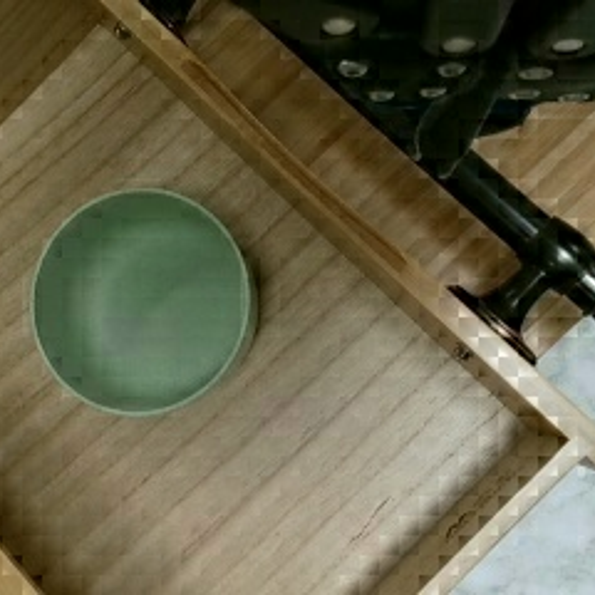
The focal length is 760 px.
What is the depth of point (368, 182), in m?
0.42
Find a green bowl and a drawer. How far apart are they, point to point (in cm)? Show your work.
Green bowl: at (142, 298), depth ≈ 41.7 cm
Drawer: at (340, 494), depth ≈ 39.8 cm
Difference in the image plane ≈ 14.7 cm
Depth difference = 41.7 − 39.8 = 1.9 cm
Distance = √(difference in the image plane² + depth difference²) = √(14.7² + 1.9²) = 14.8 cm
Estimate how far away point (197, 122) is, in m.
0.43
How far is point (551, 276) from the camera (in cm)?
33.9
